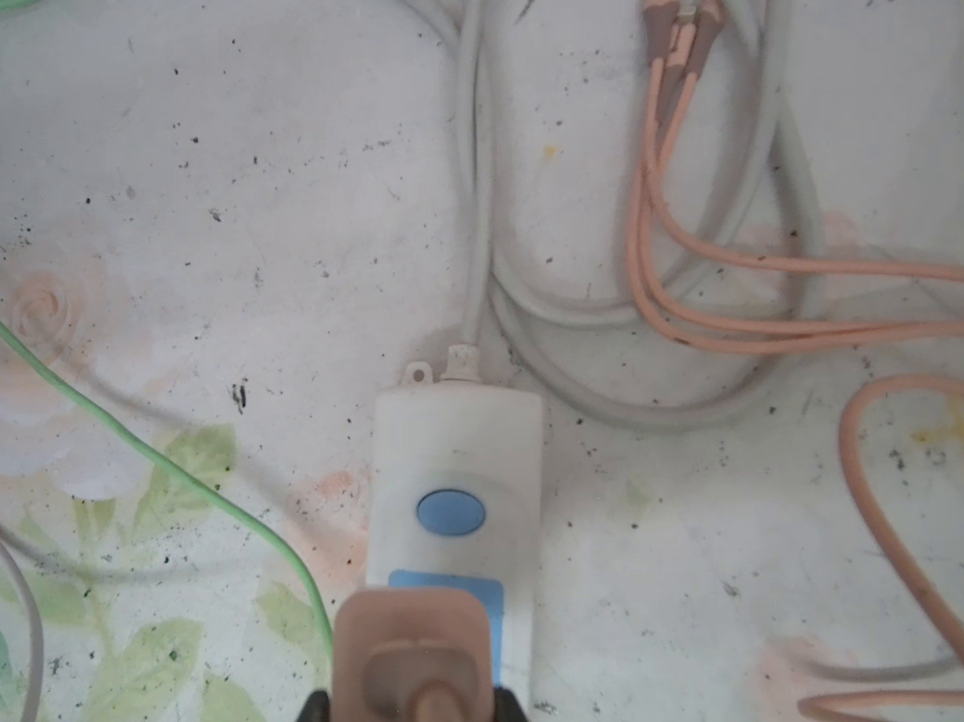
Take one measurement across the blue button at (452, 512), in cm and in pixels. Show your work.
True size ~ 2.0 cm
Edge pixels: (416, 512), (485, 512)
Size in pixels = 485 - 416 = 69 px
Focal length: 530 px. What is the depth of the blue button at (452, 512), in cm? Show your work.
Depth = focal length * true size / size in pixels = 530 * 2.0 / 69 = 15.4 cm
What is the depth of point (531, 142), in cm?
18.5
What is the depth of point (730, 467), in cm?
16.9
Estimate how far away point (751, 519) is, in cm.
16.7
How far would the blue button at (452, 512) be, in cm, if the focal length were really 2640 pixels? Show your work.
Depth = focal length * true size / size in pixels = 2640 * 2.0 / 69 = 76.5 cm
